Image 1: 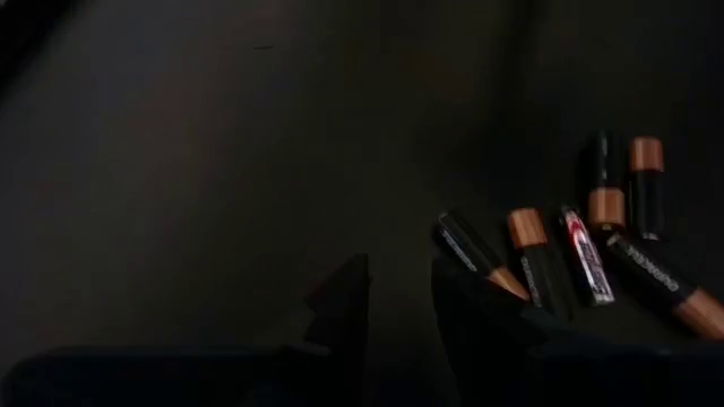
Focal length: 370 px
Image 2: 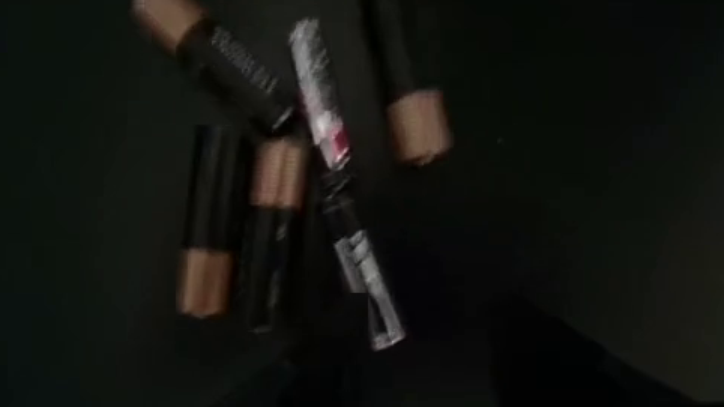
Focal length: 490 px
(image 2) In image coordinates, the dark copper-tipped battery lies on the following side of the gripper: left.
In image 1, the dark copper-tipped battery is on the right.
